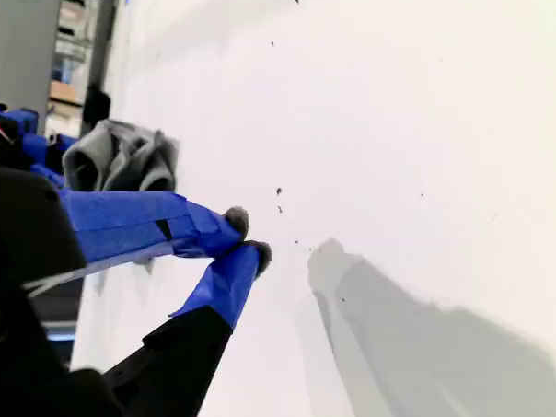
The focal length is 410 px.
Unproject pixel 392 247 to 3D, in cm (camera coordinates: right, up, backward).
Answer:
(3.3, -1.1, -12.1)

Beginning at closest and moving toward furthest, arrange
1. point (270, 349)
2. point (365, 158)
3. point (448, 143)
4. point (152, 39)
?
point (448, 143) < point (365, 158) < point (270, 349) < point (152, 39)

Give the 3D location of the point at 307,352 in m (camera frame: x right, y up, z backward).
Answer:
(0.011, -0.050, -0.146)

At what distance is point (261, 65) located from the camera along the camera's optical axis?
0.21 metres

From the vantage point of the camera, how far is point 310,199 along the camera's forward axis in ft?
0.52

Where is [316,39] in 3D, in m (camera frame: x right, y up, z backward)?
(0.016, 0.069, -0.169)

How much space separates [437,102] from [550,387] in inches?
2.89

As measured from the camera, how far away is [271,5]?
207 mm

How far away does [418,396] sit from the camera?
107 millimetres

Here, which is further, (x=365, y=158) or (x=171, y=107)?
(x=171, y=107)

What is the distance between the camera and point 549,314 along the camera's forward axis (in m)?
0.08

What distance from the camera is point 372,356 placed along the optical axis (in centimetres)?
12.1

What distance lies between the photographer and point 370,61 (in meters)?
0.14

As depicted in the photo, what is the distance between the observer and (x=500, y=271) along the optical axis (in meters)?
0.09

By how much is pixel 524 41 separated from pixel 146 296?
0.29 meters

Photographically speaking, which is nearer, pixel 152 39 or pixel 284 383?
pixel 284 383

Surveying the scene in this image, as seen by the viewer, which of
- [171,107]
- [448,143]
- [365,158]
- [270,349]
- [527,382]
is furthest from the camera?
[171,107]

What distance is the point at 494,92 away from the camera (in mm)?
101

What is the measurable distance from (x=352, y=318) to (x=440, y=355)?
0.03m

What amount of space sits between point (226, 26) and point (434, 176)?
0.19 meters

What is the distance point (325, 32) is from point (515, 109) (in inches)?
3.51

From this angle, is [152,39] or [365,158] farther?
[152,39]

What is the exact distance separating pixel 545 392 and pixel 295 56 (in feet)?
0.49
